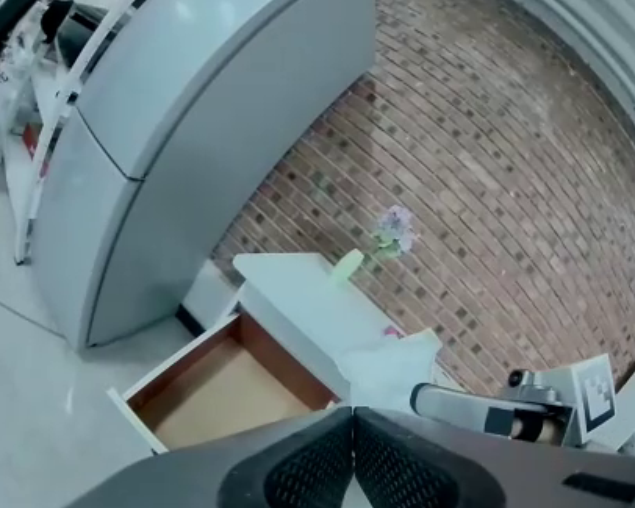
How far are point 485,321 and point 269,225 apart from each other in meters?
1.10

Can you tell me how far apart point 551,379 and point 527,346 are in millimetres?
1121

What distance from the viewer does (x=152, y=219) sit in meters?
0.68

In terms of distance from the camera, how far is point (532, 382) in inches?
5.79

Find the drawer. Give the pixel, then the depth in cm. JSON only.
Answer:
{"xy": [218, 386], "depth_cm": 48.5}

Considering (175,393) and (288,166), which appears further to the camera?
(288,166)

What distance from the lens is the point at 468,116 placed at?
893 millimetres

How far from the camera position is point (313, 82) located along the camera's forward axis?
772 mm

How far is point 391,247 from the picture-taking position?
76.5cm

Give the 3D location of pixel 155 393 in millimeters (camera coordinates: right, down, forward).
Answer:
(-343, 268, 392)

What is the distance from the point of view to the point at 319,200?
1.06m

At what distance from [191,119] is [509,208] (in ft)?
3.94

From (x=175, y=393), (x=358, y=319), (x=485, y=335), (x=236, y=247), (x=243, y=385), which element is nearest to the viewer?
(x=175, y=393)

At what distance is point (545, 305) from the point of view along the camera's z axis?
806 millimetres

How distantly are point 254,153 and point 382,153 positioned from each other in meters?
0.53

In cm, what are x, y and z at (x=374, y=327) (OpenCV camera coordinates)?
(17.8, 23.0, 70.0)

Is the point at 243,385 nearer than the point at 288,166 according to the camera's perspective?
Yes

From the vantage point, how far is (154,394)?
0.39 m
